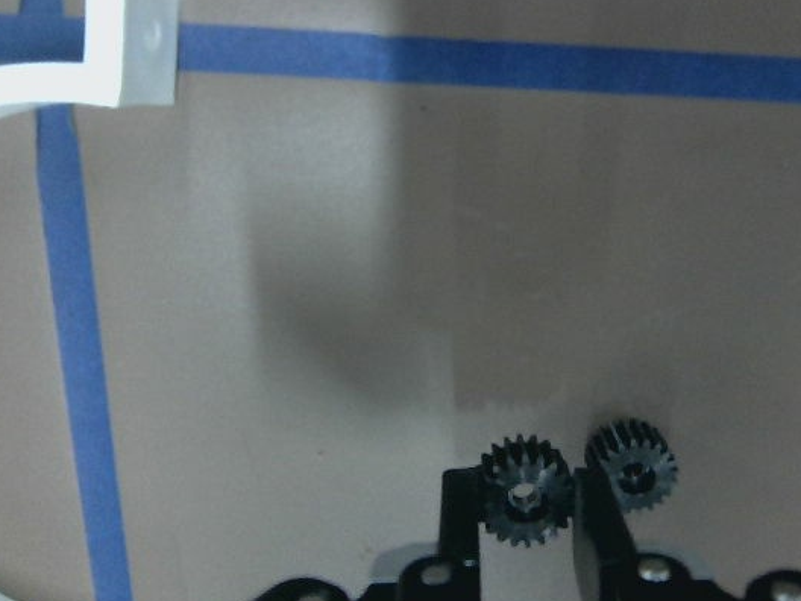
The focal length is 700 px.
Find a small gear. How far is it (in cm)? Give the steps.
Pixel: (528, 478)
Endpoints: (526, 439), (530, 545)
Span in the image = √((530 − 526)² + (545 − 439)²) = 106 px
Real span ≈ 2.4 cm
Distance from the camera = focal length × real span / span in the image = 700 × 2.4 / 106 = 15.8 cm
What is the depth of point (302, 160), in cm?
15.9
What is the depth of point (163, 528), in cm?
18.6
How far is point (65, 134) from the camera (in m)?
0.15
